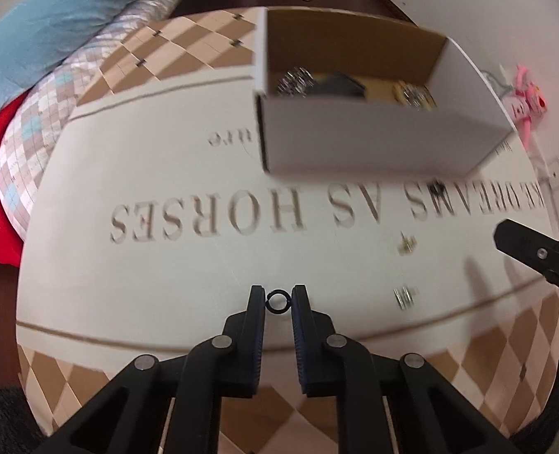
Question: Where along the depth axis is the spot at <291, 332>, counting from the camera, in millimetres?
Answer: Roughly 140 mm.

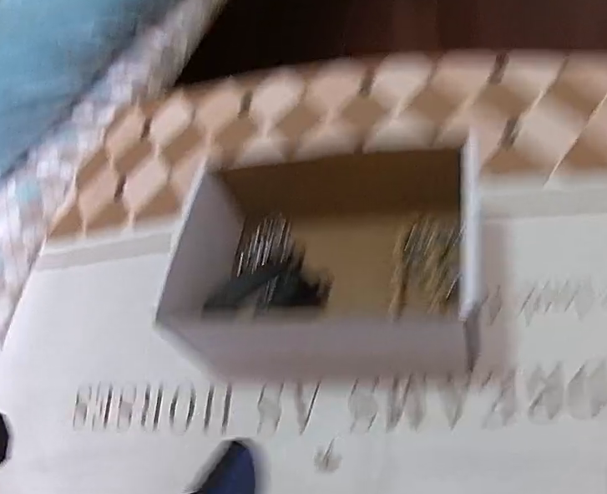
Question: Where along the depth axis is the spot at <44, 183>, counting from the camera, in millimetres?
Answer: Roughly 529 mm.

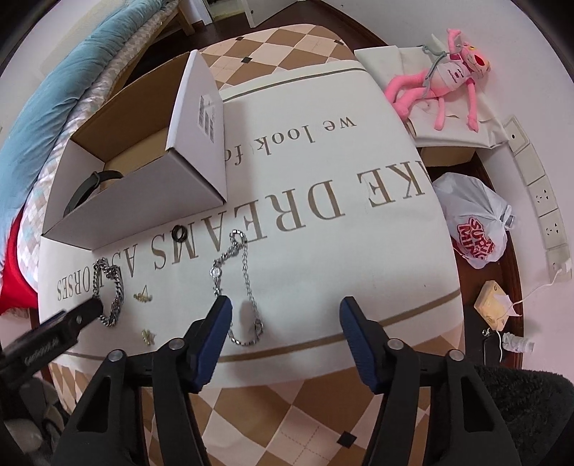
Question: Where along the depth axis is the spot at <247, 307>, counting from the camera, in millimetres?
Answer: Roughly 137 mm.

